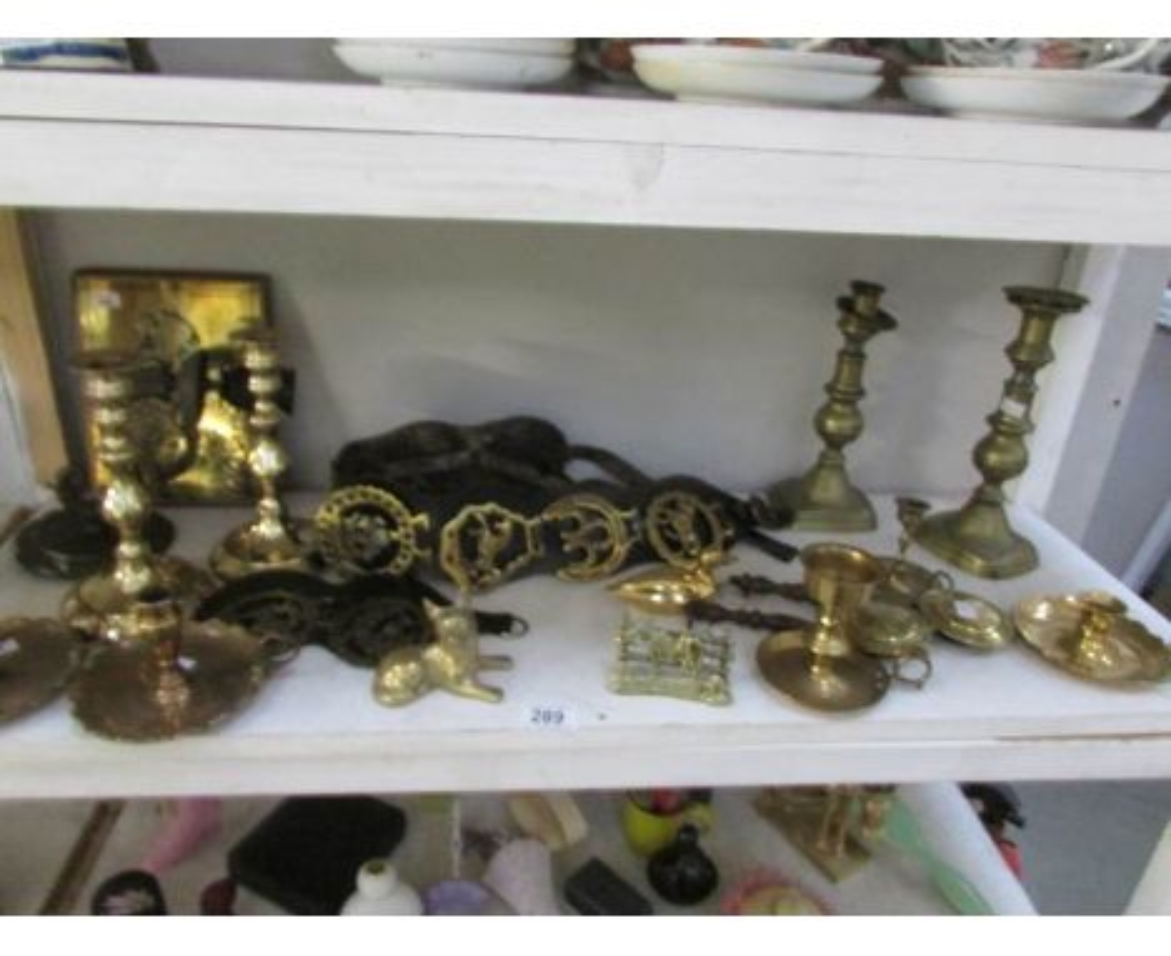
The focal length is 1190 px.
Physically, the short brass candlestick at (1002, 451) is about 269 millimetres in length.
